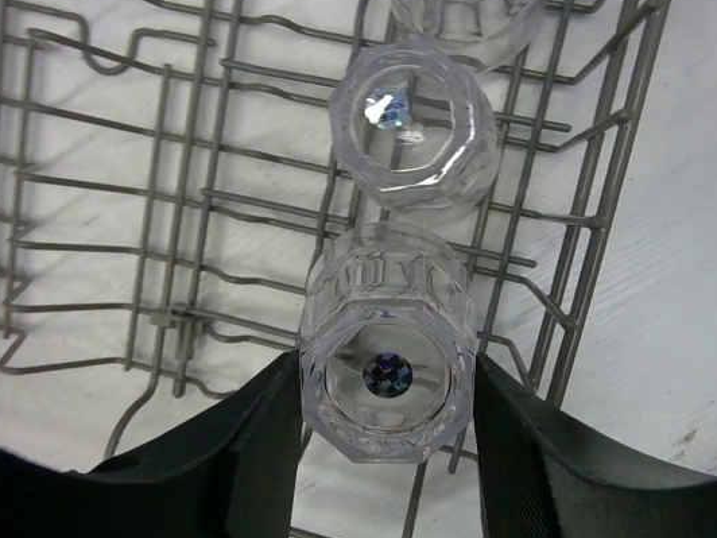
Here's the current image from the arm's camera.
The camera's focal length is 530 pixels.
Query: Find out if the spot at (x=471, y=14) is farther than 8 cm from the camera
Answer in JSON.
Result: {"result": true}
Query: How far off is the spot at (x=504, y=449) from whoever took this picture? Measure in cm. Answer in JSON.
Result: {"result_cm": 9.5}
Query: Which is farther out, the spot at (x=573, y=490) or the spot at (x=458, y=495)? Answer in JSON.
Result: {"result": "spot at (x=458, y=495)"}
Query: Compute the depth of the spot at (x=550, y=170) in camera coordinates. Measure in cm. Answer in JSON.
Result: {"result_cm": 22.7}
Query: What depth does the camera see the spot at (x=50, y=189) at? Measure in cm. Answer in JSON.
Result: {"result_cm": 27.4}
